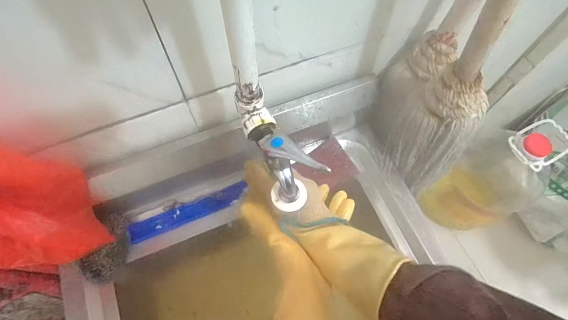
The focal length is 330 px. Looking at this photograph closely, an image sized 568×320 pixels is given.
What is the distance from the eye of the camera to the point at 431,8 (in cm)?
49.2

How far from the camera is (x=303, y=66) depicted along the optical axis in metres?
0.504

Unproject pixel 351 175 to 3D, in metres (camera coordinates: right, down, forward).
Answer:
(0.122, 0.028, 0.601)

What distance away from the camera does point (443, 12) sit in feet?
1.642

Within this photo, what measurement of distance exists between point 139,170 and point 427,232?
18.97 inches

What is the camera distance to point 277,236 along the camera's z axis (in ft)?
1.339

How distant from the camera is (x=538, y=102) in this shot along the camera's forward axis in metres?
1.076

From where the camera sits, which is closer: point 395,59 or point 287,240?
point 287,240

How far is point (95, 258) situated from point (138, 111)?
0.807 ft

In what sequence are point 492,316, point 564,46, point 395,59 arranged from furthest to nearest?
1. point 564,46
2. point 395,59
3. point 492,316

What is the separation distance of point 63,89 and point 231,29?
0.217 metres

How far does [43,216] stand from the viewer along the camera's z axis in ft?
1.388

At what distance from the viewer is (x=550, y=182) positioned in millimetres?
1073

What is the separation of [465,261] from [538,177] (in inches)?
14.97

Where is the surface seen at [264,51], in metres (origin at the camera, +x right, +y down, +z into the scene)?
(-0.026, -0.141, 0.432)

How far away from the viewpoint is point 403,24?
49.6 centimetres

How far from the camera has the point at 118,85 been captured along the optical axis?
0.389 meters

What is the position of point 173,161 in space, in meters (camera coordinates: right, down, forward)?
(-0.178, 0.002, 0.532)

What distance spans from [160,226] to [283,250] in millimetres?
268

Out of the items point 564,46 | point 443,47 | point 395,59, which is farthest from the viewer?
point 564,46

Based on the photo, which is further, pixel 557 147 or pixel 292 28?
pixel 557 147

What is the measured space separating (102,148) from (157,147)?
7.7 centimetres

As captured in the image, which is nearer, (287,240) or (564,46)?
(287,240)
